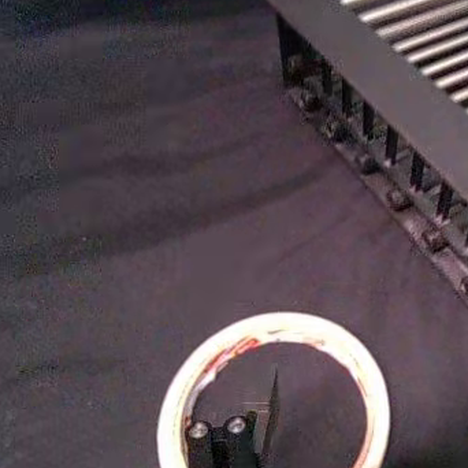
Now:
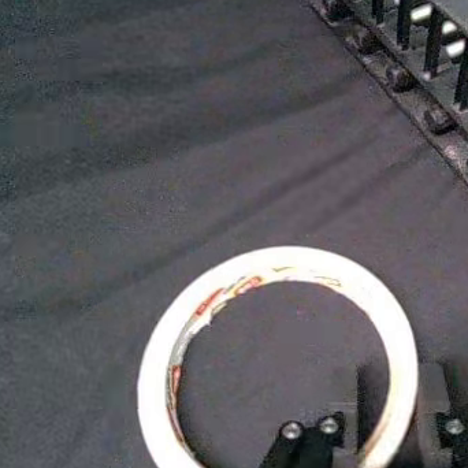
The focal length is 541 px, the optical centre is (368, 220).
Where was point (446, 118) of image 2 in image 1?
[404, 198]
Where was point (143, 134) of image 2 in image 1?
[149, 214]
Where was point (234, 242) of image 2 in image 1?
[230, 307]
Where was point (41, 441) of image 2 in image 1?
out of view
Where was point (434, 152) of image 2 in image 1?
[396, 226]
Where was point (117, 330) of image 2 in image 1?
[132, 384]
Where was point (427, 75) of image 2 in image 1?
[388, 163]
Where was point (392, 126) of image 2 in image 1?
[361, 205]
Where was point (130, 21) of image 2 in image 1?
[135, 113]
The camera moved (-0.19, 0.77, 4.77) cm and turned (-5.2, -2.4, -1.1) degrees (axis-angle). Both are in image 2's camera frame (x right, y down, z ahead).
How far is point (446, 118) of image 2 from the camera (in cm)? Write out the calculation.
Same point in image 1: (404, 198)
Lens distortion: small
With the camera's turn undone = (404, 198) rotated by (5.2, 2.4, 1.1) degrees = (428, 149)
Parallax in y = 149 - 118 = 31 px
Pixels from centre = 149 - 220 = -71 px
Depth = (focal length · move down - pixels from centre · move ahead) / parallax = (541 · 0.77 - (-71) · 4.77) / 31 = (416.57 - (-338.67)) / 31 = 755.24 / 31 = 24.4 cm
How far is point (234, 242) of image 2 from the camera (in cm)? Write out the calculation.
Same point in image 1: (230, 307)
Lens distortion: small
With the camera's turn undone = (230, 307) rotated by (5.2, 2.4, 1.1) degrees = (254, 254)
Parallax in x = 254 - 234 = 20 px
Pixels from centre = 254 - 368 = -114 px
Depth = (focal length · move right - pixels from centre · move ahead) / parallax = (541 · (-0.19) - (-114) · 4.77) / 20 = (-102.79 - (-543.78)) / 20 = 440.99 / 20 = 22.0 cm
